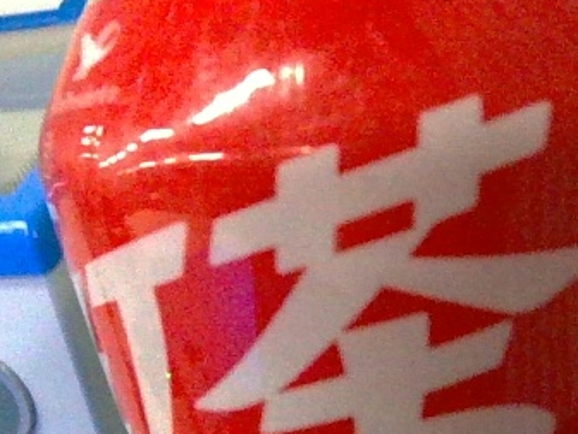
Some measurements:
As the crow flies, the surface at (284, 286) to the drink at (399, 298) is 0.009 metres.
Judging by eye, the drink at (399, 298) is 0.052 metres from the camera.
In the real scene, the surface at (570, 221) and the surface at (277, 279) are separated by 0.023 metres, point to point.
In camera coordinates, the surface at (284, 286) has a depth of 0.054 metres.
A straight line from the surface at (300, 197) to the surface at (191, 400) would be 0.022 metres long.
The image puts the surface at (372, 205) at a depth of 0.051 metres.
